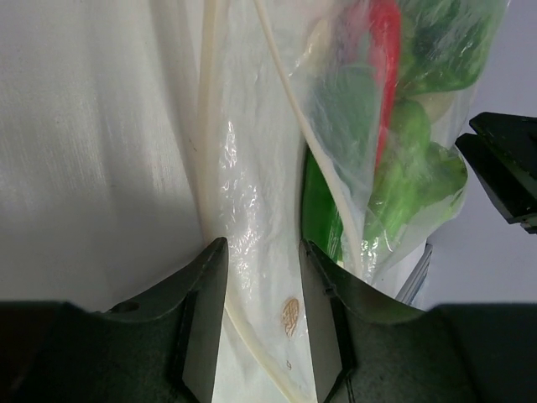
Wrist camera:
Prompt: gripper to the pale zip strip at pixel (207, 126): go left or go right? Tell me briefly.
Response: Looks like left.

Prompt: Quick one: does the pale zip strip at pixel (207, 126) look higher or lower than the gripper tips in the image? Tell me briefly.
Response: In the image, the pale zip strip at pixel (207, 126) appears higher than the gripper tips.

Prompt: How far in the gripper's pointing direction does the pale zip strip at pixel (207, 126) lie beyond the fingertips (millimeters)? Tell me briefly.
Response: Close to 26 mm.

